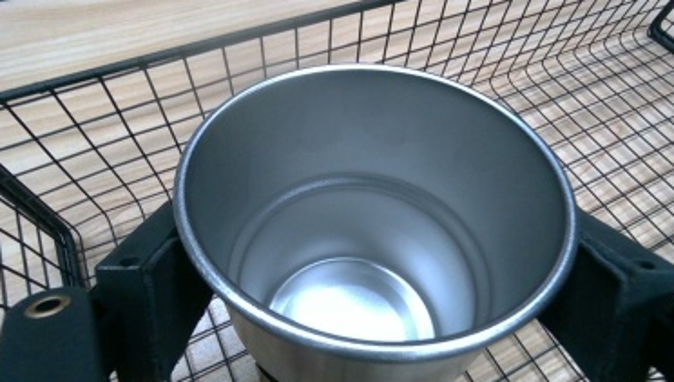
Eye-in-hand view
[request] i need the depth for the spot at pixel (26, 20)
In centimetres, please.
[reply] approximately 23.0 centimetres
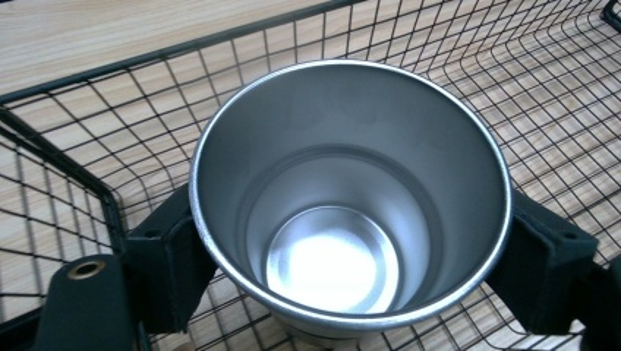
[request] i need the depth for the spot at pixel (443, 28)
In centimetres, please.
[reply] approximately 22.9 centimetres
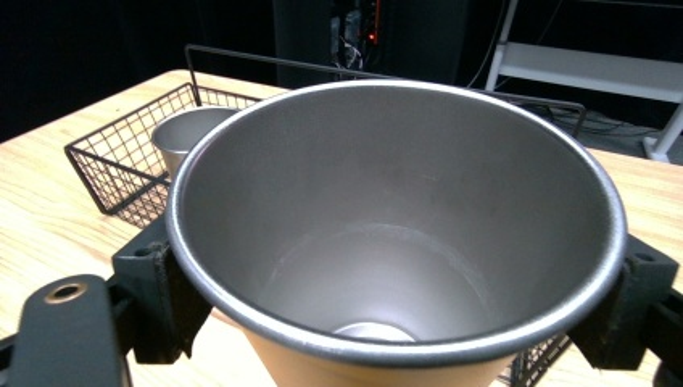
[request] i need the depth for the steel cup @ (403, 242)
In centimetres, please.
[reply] approximately 12.7 centimetres
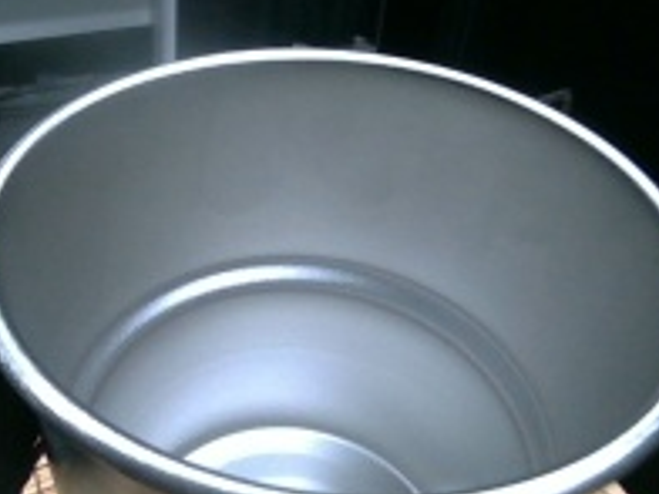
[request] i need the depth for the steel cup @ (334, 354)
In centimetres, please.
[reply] approximately 12.6 centimetres
